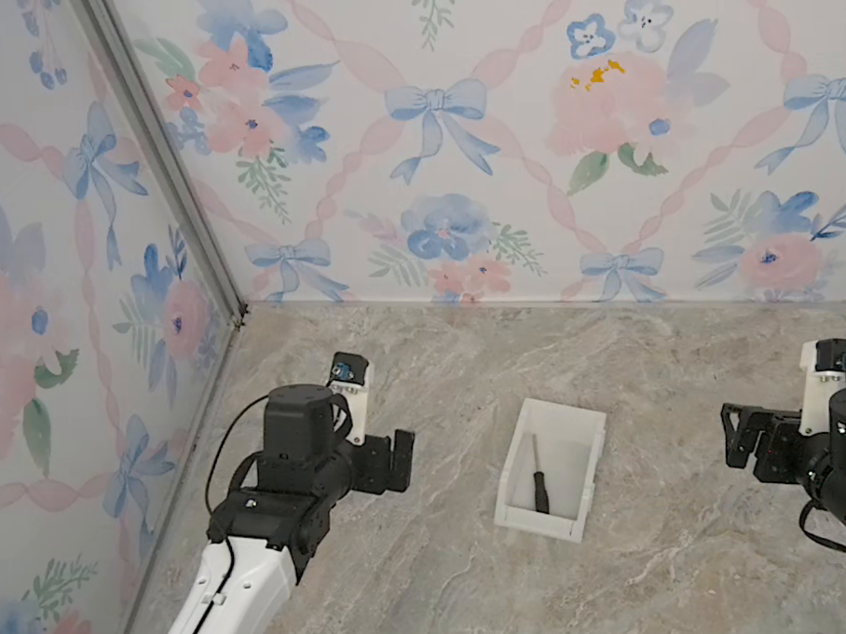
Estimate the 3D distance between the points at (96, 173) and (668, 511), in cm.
87.5
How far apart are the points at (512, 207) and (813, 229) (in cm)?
49.6
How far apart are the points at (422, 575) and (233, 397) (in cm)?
44.0
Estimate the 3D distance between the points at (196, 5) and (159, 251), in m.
0.351
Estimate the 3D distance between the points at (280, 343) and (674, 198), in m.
0.692
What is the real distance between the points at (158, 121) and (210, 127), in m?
0.065
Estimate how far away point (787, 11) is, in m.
0.878
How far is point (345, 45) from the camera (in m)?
0.916
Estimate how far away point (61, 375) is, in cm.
80.1
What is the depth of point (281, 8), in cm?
87.4
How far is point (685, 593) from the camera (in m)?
0.905
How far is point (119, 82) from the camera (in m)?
0.903
